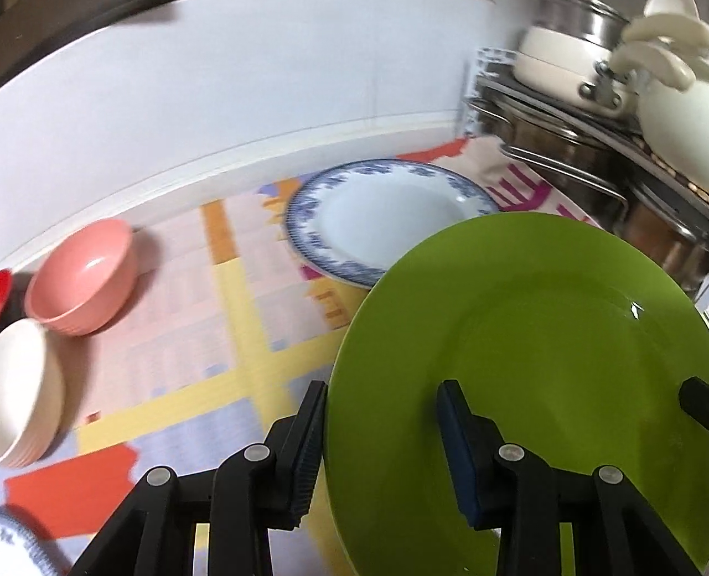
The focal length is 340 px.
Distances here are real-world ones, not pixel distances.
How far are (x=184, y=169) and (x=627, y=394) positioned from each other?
0.423 metres

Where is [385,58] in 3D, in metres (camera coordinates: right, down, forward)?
(0.031, -0.276, 0.340)

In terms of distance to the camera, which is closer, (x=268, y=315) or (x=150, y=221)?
(x=268, y=315)

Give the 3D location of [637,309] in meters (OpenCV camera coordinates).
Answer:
(0.154, 0.010, 0.139)

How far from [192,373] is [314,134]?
296 millimetres

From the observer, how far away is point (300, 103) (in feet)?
1.122

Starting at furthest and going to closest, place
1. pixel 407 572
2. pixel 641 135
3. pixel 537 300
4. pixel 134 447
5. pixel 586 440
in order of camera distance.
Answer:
pixel 641 135
pixel 134 447
pixel 537 300
pixel 586 440
pixel 407 572

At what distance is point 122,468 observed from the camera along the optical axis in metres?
0.168

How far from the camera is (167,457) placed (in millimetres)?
177

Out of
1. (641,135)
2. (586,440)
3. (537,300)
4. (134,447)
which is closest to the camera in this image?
(586,440)

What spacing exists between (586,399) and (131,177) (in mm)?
429

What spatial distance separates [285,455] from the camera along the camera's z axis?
7.8cm

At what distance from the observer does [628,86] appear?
0.777 feet

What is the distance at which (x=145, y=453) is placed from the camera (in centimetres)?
17.7

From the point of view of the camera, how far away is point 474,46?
1.195 feet

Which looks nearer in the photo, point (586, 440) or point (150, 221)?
point (586, 440)

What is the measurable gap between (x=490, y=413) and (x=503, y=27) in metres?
0.514

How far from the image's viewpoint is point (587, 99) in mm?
261

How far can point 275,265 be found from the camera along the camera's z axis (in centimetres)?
29.4

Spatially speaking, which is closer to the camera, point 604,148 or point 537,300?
point 537,300

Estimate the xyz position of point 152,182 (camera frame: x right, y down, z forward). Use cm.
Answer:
(-22.5, -11.7, 31.6)

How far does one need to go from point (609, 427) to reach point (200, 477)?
0.159 meters

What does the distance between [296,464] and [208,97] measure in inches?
13.78
